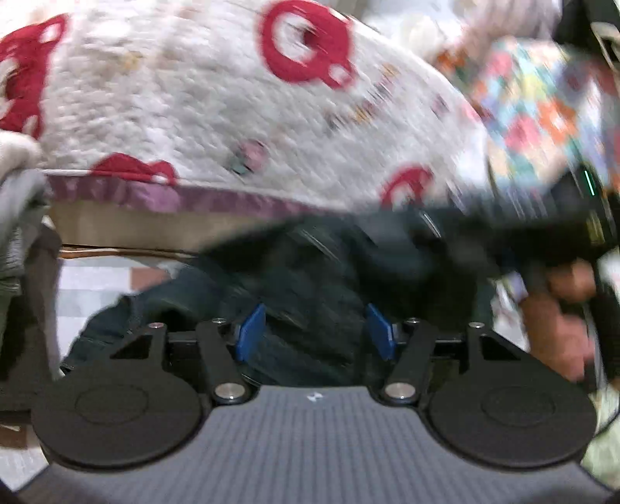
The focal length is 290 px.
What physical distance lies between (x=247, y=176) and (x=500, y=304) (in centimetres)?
80.4

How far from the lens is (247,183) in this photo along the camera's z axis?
1.749 feet

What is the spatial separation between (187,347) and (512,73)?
123.1cm

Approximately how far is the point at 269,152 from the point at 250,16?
27.4 cm

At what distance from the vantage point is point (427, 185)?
757mm

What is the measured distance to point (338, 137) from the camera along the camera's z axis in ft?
1.897

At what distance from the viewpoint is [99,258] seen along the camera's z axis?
0.414 m

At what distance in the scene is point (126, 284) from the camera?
390mm

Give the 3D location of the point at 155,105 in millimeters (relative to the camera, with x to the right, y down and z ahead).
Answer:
(-254, -221, 384)

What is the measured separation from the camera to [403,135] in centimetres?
65.2

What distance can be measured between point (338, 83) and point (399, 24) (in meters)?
1.075

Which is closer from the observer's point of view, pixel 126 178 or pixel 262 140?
pixel 126 178

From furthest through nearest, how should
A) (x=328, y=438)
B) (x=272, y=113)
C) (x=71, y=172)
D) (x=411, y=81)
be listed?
(x=411, y=81), (x=272, y=113), (x=71, y=172), (x=328, y=438)

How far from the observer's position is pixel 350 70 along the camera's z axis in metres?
0.533

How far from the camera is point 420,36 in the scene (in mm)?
1033

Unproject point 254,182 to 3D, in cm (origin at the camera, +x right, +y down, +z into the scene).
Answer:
(-11.1, -11.1, 53.9)

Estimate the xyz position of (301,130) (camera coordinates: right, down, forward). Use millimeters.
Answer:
(-22, -214, 537)

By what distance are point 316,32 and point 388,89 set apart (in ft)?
0.712

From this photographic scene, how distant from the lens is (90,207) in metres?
0.409

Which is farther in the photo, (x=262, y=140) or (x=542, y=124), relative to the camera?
(x=542, y=124)

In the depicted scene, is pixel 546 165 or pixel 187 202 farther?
pixel 546 165

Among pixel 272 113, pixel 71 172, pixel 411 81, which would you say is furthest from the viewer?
pixel 411 81

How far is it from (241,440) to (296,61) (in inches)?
22.47
